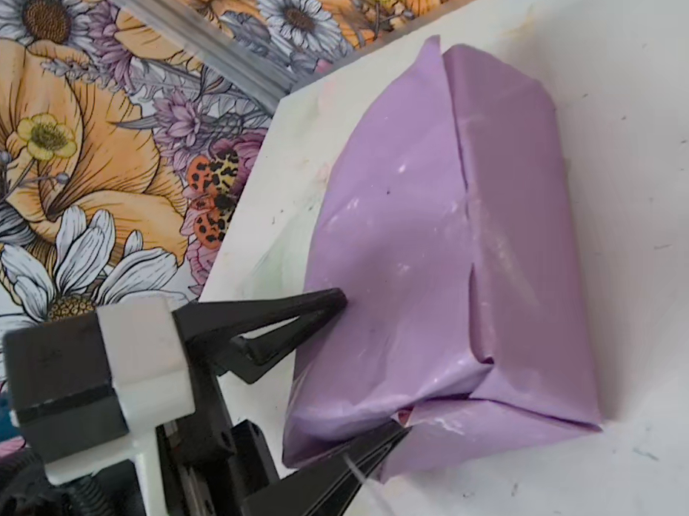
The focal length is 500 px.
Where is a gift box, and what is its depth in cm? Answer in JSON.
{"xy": [453, 350], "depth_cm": 17.7}
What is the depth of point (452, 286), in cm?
19.5
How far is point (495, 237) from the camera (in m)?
0.20
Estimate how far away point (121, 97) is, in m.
0.72
